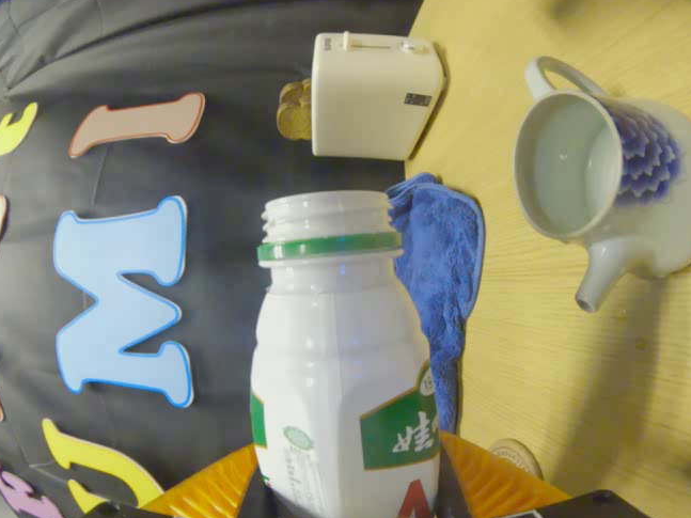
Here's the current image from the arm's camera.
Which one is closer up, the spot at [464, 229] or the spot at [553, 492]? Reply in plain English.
Looks like the spot at [553, 492].
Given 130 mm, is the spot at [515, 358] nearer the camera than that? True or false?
False.
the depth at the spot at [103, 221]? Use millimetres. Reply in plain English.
I'd estimate 562 mm.
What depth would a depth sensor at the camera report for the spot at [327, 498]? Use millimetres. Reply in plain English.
72 mm or so.
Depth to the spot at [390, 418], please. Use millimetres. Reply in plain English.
Depth: 76 mm.
